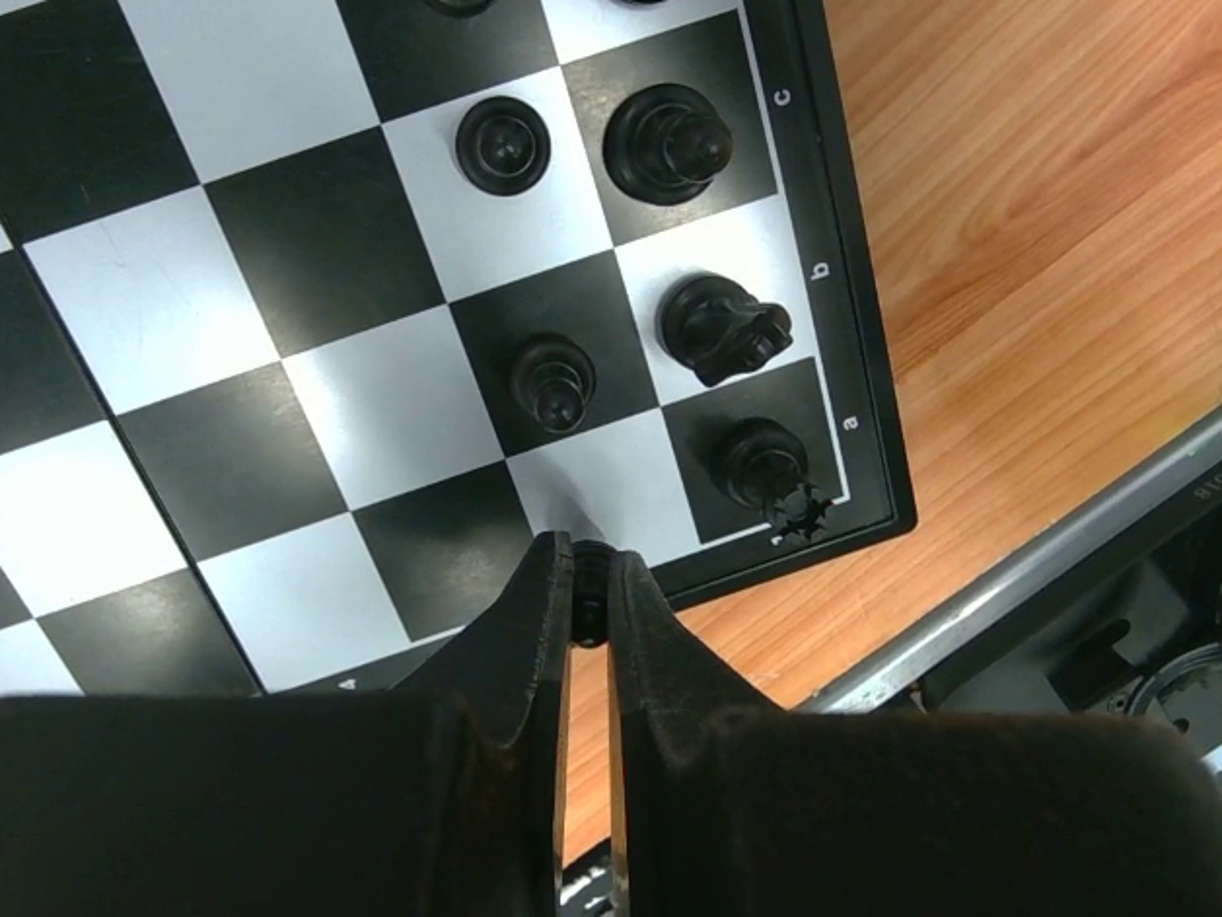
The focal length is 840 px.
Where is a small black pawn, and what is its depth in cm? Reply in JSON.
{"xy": [553, 372], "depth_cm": 15.1}
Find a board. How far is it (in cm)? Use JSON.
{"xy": [158, 468], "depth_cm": 15.4}
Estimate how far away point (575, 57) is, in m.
0.140
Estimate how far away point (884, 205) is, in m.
0.172
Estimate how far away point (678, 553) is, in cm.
17.4
